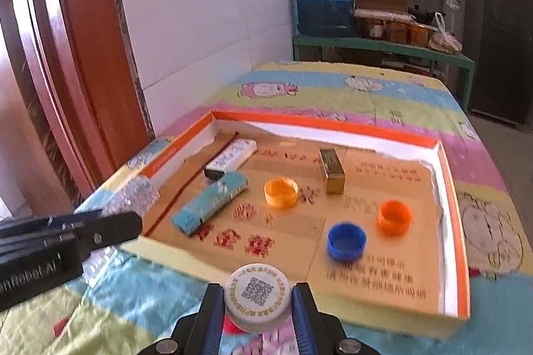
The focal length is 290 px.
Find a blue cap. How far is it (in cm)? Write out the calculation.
Position in the image: (346, 240)
Edges: (327, 242), (366, 242)
Apparent span = 366 − 327 = 39 px
Physical span ≈ 3.1 cm
Depth = focal length × physical span ÷ apparent span = 290 × 3.1 ÷ 39 = 23.1 cm
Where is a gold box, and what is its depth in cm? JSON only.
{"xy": [333, 174], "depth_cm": 25.7}
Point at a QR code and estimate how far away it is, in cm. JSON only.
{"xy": [258, 290], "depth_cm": 12.1}
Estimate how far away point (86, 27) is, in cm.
24.5
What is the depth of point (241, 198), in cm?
27.5
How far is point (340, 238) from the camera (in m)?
0.222
